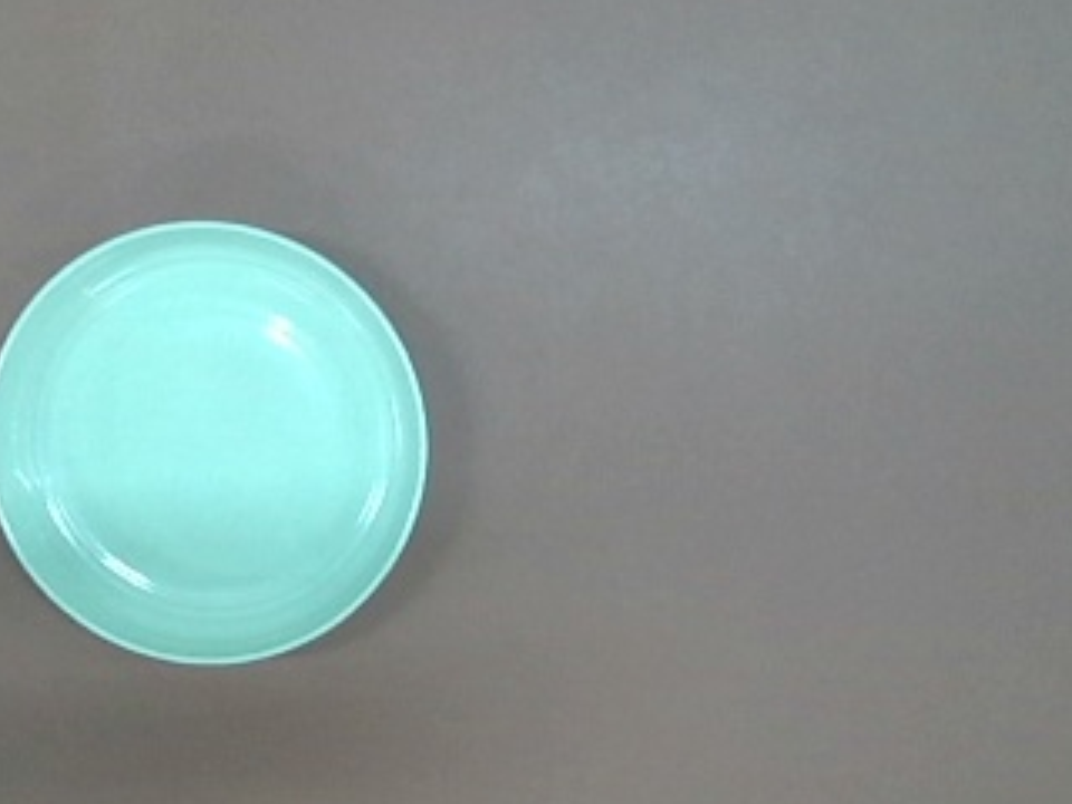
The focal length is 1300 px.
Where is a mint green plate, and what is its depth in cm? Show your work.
Position in the image: (209, 440)
Edges: (204, 222), (204, 664)
Apparent size = 664 - 222 = 442 px
Physical size: about 19.9 cm
Distance = focal length * physical size / apparent size = 1300 * 19.9 / 442 = 58.5 cm
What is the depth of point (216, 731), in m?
0.626
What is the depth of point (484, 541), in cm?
61.1
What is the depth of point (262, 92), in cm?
58.3
